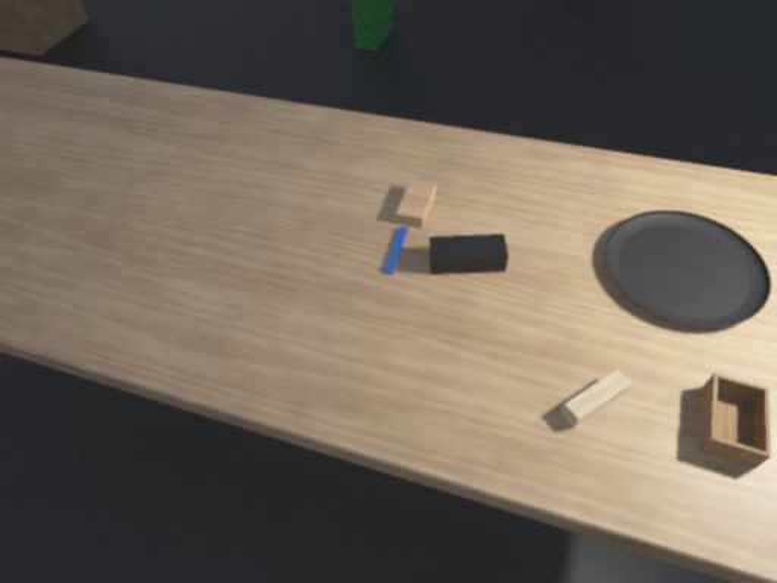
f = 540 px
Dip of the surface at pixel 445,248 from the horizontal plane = 0 degrees
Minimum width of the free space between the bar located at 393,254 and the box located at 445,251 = 0.033 m
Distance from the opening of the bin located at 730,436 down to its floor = 0.024 m
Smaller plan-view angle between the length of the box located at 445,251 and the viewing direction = 87 degrees
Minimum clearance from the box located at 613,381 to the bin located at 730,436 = 0.066 m
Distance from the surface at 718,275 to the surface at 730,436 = 0.194 m
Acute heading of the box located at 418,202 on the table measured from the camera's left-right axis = 73 degrees
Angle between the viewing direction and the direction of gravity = 38 degrees
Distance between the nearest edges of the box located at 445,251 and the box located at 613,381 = 0.162 m
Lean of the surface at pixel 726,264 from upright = 90 degrees
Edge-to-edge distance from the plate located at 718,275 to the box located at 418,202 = 0.212 m
